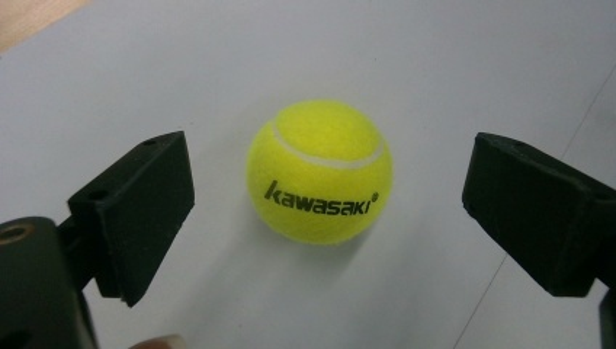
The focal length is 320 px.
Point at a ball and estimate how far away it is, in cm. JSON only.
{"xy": [320, 170], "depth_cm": 11.8}
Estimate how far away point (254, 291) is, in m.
0.16
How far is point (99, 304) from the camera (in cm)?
14.8
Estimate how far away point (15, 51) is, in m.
0.19
